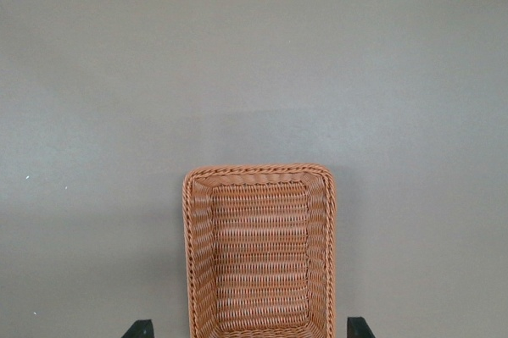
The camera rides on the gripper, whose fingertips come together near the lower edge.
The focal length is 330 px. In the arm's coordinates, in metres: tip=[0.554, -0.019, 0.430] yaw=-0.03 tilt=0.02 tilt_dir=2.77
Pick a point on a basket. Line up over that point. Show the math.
Basket: pixel (259, 220)
Where the gripper would land: (268, 212)
Gap right in the image ≈ -0.017 m
Gap up in the image ≈ -0.015 m
Image right, in the arm's axes = (cos(yaw), sin(yaw)) = (cos(-0.03), sin(-0.03)) = (1.000, -0.030)
Image up, in the arm's axes = (-sin(yaw), cos(yaw)) = (0.030, 1.000)
Move = gap right × image right + gap up × image up = -0.017 × (1.000, -0.030) + (-0.015) × (0.030, 1.000) = (-0.017, -0.014) m
Goal = tip + move = (0.554, -0.019) + (-0.017, -0.014) = (0.537, -0.033) m
Length of the move = √((-0.017)² + (-0.014)²) = 0.022 m
Lined up before moving (within 0.02 m)? 0.022 ≥ 0.02, so no
